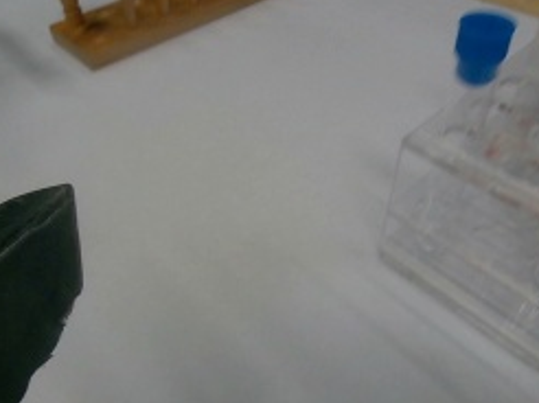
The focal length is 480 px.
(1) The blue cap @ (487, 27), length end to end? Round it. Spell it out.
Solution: Two centimetres
